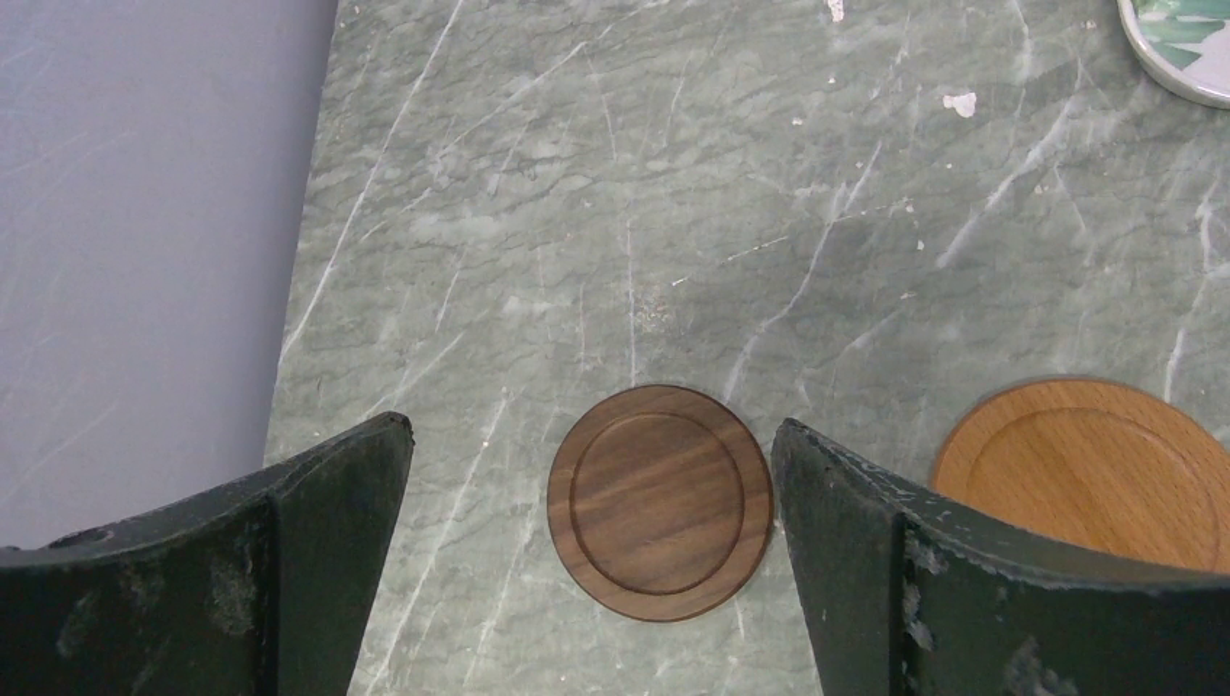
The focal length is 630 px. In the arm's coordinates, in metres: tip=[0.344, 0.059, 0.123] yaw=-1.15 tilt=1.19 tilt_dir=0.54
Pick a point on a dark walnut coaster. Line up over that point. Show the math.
Dark walnut coaster: at (660, 503)
Spot straight below the gripper: (673, 467)
Error right in the image ≈ -0.005 m
Error up in the image ≈ -0.014 m
Image right, in the arm's axes = (cos(yaw), sin(yaw)) = (cos(-1.15), sin(-1.15)) = (0.408, -0.913)
Image up, in the arm's axes = (-sin(yaw), cos(yaw)) = (0.913, 0.408)
Move = error right × image right + error up × image up = -0.005 × (0.408, -0.913) + (-0.014) × (0.913, 0.408) = (-0.015, -0.001) m
New position = tip + move = (0.344, 0.059) + (-0.015, -0.001) = (0.329, 0.058) m
Length of the move = √((-0.015)² + (-0.001)²) = 0.015 m
Lined up already (within 0.02 m)? 0.015 < 0.02, so yes
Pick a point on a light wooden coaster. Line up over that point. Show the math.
Light wooden coaster: at (1095, 471)
Spot straight below the gripper: (673, 467)
Error right in the image ≈ 0.142 m
Error up in the image ≈ -0.004 m
Image right, in the arm's axes = (cos(yaw), sin(yaw)) = (cos(-1.15), sin(-1.15)) = (0.408, -0.913)
Image up, in the arm's axes = (-sin(yaw), cos(yaw)) = (0.913, 0.408)
Move = error right × image right + error up × image up = 0.142 × (0.408, -0.913) + (-0.004) × (0.913, 0.408) = (0.054, -0.131) m
New position = tip + move = (0.344, 0.059) + (0.054, -0.131) = (0.398, -0.072) m
Length of the move = √(0.054² + (-0.131)²) = 0.142 m
Lined up already (within 0.02 m)? 0.142 ≥ 0.02, so no
